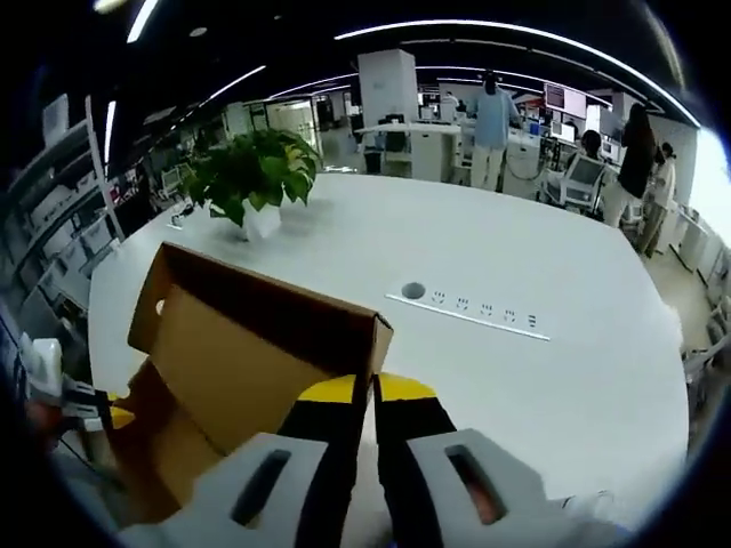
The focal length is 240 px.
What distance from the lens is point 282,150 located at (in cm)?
49.0

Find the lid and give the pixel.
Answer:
(247, 344)

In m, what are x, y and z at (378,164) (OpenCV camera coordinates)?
(0.191, -1.658, 3.531)

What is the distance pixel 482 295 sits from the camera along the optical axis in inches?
14.79

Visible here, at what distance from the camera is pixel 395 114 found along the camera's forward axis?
13.092 feet

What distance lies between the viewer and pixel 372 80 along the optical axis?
382.2 centimetres

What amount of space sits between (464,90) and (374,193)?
6.16m

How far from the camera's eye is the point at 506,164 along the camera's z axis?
2.07 m

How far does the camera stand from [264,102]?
179.66 inches

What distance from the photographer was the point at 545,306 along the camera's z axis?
1.093 feet

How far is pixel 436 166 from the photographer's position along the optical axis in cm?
260.2

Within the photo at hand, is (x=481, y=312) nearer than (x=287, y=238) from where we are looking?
Yes

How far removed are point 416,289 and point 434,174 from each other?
8.763ft

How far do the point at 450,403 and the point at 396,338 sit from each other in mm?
121

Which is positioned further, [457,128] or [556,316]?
[457,128]

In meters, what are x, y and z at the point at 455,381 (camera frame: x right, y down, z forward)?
(0.112, 0.140, 0.267)

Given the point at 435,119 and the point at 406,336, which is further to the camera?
the point at 435,119

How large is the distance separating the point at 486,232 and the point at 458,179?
2.70 meters
